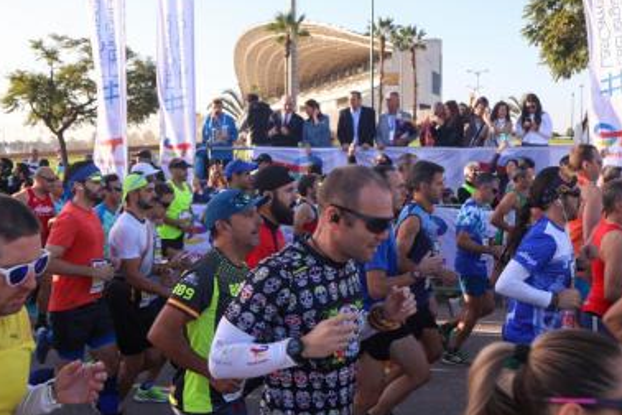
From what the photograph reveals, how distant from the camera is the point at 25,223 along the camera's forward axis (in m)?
2.47

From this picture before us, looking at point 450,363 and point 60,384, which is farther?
point 450,363

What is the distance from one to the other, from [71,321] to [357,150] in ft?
26.1

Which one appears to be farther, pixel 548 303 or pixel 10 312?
pixel 548 303

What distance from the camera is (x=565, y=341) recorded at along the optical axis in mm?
1965

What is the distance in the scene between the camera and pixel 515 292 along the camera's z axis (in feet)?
15.5

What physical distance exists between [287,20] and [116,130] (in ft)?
161

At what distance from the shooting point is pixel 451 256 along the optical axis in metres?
11.5

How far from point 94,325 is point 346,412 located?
3.52m

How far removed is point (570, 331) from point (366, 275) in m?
3.23

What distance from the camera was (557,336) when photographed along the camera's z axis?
6.56 ft

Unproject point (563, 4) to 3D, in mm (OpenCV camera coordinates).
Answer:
(10532, -8479, 31334)

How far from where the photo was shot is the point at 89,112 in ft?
150

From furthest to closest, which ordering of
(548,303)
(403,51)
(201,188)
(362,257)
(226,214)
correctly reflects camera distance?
1. (403,51)
2. (201,188)
3. (548,303)
4. (226,214)
5. (362,257)

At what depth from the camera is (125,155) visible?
46.7 feet

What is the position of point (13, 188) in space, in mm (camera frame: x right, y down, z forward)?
(-6598, -422, 16644)

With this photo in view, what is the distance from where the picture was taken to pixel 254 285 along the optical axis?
2.85 m

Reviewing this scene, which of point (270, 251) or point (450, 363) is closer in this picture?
point (270, 251)

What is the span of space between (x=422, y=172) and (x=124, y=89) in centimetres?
933

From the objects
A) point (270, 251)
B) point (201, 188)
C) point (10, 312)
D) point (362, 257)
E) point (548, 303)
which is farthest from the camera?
point (201, 188)

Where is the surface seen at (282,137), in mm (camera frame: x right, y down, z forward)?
(-574, -1393, 14944)

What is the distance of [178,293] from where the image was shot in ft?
12.0

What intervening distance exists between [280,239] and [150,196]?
145 centimetres
